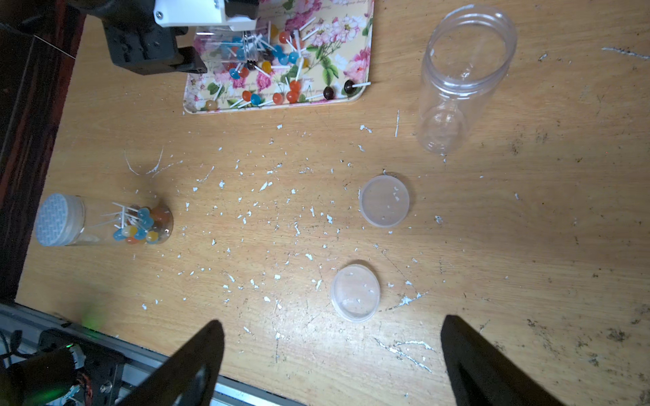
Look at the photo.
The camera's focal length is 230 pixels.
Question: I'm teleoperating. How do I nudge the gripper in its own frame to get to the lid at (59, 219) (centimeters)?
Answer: left 29.2, down 3.7, forward 14.5

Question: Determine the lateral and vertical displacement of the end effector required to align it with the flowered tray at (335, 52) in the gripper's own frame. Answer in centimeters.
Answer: right 0.5, up 11.8

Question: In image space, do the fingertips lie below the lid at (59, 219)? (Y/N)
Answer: Y

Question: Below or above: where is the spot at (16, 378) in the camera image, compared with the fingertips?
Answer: below

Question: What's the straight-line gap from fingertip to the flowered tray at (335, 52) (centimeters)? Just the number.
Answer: 31.6

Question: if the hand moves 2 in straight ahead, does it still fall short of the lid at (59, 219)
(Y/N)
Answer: Y

